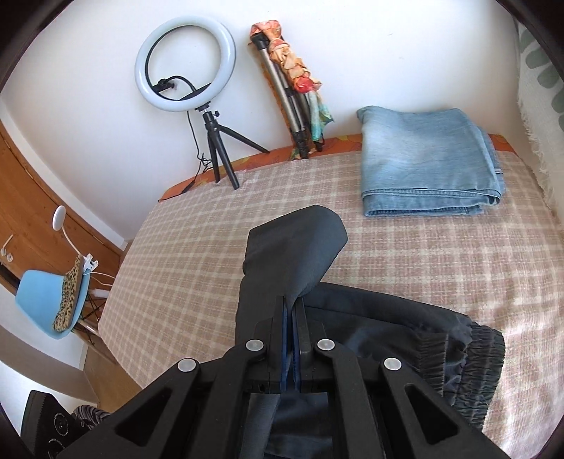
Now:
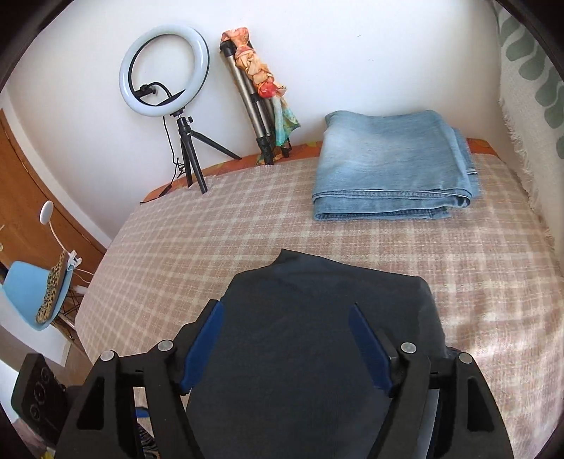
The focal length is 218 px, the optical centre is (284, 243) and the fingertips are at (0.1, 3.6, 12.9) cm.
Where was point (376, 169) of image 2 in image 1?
[416, 167]
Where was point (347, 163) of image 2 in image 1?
[390, 161]
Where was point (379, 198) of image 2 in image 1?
[424, 196]
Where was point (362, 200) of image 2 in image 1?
[409, 198]
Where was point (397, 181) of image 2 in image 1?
[437, 180]
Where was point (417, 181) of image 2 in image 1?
[455, 180]
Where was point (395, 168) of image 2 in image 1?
[434, 167]
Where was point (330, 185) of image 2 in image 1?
[379, 183]
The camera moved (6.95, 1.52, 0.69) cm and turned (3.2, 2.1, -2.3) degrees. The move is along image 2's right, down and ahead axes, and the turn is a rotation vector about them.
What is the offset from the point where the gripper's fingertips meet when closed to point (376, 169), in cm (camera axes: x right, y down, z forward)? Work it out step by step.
In image 1: (416, 167)
Lens distortion: too large to triangulate
Depth by eye: about 29.6 cm
Right of the camera: about 14.0 cm
Down from the camera: about -11.2 cm
From the fingertips = (right, down, depth) - fingertips = (14.0, -11.2, 29.6) - (0.1, 3.6, 12.9) = (13.9, -14.8, 16.7) cm
Between the fingers? no
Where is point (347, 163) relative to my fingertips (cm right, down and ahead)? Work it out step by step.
In image 1: (390, 161)
Lens distortion: too large to triangulate
Depth by eye: about 31.6 cm
Right of the camera: about 9.9 cm
Down from the camera: about -12.5 cm
From the fingertips = (right, down, depth) - fingertips = (9.9, -12.5, 31.6) - (0.1, 3.6, 12.9) = (9.8, -16.1, 18.7) cm
Between the fingers? no
